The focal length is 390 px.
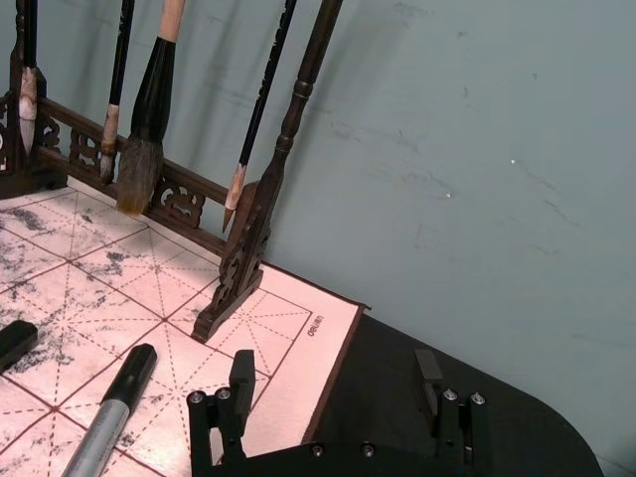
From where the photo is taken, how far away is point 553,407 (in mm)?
418

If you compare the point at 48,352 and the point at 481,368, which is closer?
the point at 48,352

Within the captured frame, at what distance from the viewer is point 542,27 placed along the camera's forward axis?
0.312 metres

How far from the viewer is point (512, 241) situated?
37.3 cm

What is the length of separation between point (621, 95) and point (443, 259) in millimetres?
198

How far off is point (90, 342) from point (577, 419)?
47.4 centimetres

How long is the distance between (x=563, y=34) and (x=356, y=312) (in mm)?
302

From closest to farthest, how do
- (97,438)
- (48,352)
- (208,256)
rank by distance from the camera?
1. (97,438)
2. (48,352)
3. (208,256)

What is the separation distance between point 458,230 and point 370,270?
0.100 m

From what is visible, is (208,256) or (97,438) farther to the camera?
(208,256)

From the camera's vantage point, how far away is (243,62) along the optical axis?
0.385 metres

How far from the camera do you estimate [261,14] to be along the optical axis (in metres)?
0.365

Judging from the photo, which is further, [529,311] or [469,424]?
[529,311]

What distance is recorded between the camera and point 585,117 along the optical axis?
0.323m

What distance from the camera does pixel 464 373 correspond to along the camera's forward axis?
387 millimetres

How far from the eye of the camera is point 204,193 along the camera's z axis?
0.319 m

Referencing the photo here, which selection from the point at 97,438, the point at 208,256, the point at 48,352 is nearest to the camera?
the point at 97,438

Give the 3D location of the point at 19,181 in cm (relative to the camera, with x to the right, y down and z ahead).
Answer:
(-28.9, -5.6, 37.8)

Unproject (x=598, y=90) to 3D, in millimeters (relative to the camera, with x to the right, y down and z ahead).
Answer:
(230, -120, 315)

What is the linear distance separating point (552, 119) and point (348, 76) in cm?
18.1

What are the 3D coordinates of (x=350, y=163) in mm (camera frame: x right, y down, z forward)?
(35, -75, 391)

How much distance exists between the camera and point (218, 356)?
303 millimetres

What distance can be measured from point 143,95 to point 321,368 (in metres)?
0.252
